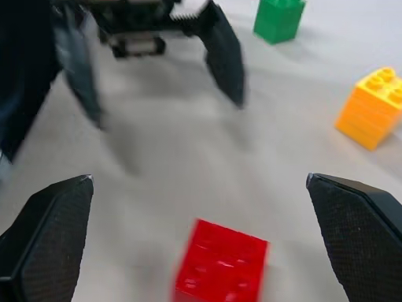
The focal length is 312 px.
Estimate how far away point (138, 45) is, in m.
0.201
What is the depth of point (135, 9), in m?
0.182
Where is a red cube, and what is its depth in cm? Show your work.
Pixel: (222, 278)
Edges: (179, 267), (260, 295)
Apparent size = sqrt((260 - 179)**2 + (295 - 267)**2) = 86 px
Actual size ~ 3.0 cm
Distance = focal length * actual size / apparent size = 312 * 3.0 / 86 = 10.9 cm
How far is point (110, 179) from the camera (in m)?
0.177
